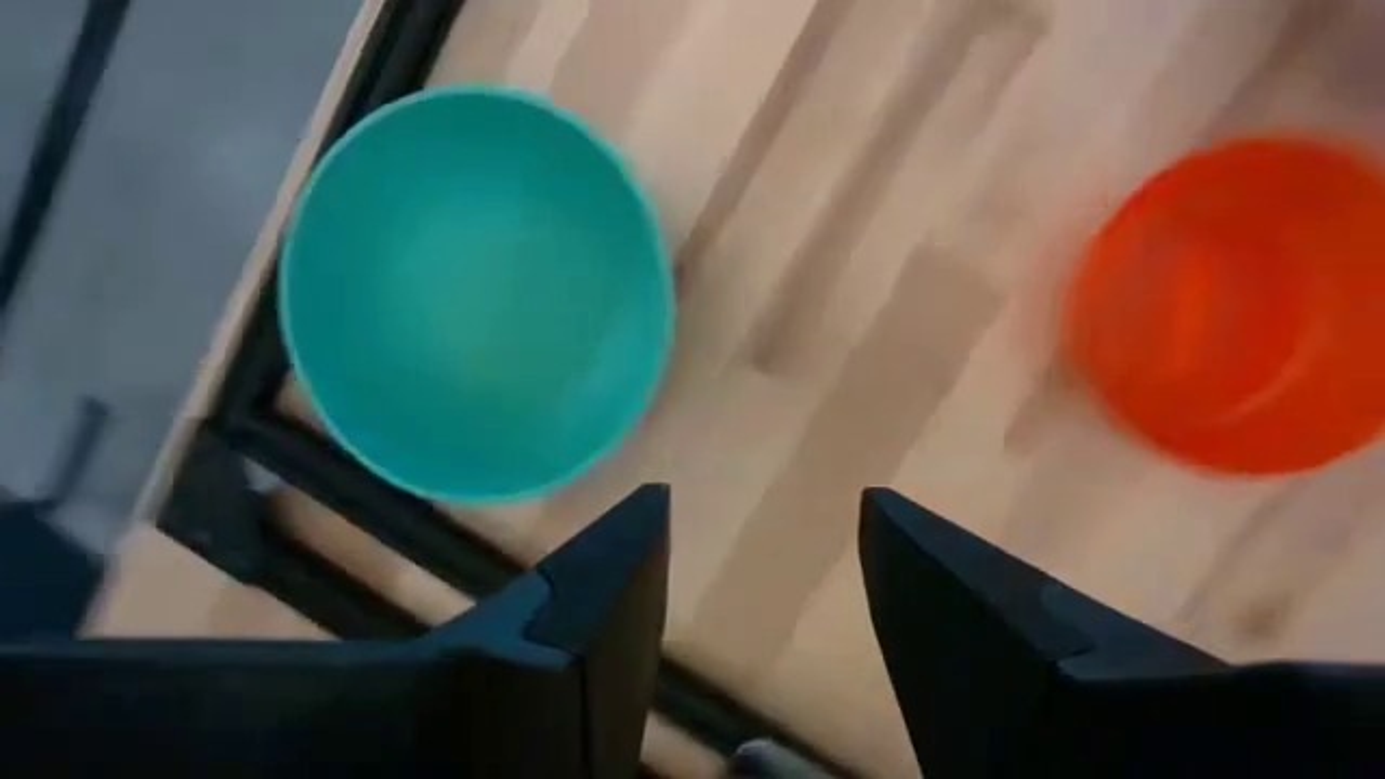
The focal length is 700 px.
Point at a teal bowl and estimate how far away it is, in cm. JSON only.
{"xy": [470, 293], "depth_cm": 31.2}
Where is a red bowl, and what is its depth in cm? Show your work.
Pixel: (1223, 304)
Endpoints: (1221, 143), (1221, 472)
Span in the image = 472 − 143 = 329 px
Actual span ≈ 12.6 cm
Depth = focal length × actual span ÷ span in the image = 700 × 12.6 ÷ 329 = 26.8 cm
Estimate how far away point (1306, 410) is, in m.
0.267
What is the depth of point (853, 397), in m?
0.298
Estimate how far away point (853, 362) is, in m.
0.295
